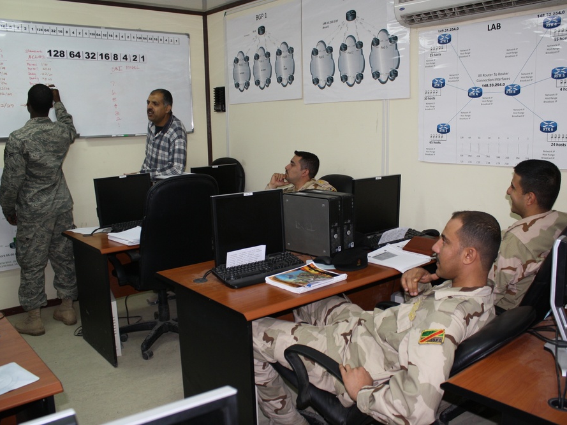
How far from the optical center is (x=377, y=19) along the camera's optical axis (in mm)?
3401

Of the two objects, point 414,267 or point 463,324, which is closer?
point 463,324

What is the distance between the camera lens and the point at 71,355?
3.37m

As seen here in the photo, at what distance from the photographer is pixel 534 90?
8.79 ft

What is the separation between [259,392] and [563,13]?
2.40 m

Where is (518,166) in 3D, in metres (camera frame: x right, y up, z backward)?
(1.18, 0.23, -2.47)

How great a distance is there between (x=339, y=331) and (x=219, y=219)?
0.77m

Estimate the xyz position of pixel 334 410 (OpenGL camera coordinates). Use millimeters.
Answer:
(178, -692, -1727)

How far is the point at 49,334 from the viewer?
3.74 m

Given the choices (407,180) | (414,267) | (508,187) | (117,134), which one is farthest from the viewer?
(117,134)

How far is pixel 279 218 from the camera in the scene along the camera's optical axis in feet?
8.40

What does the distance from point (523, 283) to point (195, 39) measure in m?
3.92

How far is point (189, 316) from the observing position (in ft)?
7.77

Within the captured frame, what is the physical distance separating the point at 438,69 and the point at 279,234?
1.51m

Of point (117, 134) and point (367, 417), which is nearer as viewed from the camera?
point (367, 417)

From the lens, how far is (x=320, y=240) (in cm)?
260

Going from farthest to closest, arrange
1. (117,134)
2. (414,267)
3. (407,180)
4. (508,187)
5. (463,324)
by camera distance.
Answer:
(117,134)
(407,180)
(508,187)
(414,267)
(463,324)

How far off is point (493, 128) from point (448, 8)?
73cm

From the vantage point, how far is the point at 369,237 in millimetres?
3054

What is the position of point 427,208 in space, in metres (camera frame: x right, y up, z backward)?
(0.96, 0.03, -3.29)

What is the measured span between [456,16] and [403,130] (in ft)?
2.63

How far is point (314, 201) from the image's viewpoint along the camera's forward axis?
8.49 feet

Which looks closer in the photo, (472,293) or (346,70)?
(472,293)
